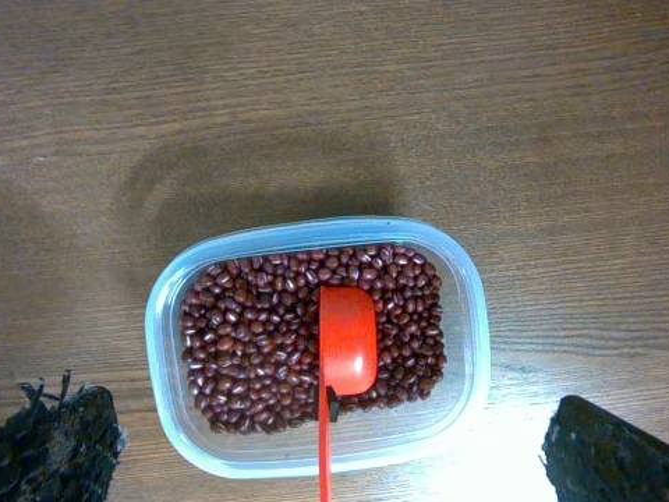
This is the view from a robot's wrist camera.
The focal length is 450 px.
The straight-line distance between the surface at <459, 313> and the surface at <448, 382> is 4.1cm.
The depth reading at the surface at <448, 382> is 24.7cm.
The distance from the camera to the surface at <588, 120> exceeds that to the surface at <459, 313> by 4.6cm.
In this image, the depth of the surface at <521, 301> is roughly 28.8cm.
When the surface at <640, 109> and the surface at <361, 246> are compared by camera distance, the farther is the surface at <640, 109>.
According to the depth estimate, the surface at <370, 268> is 23.8cm from the camera.
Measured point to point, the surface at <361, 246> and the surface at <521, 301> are 12.3cm apart.
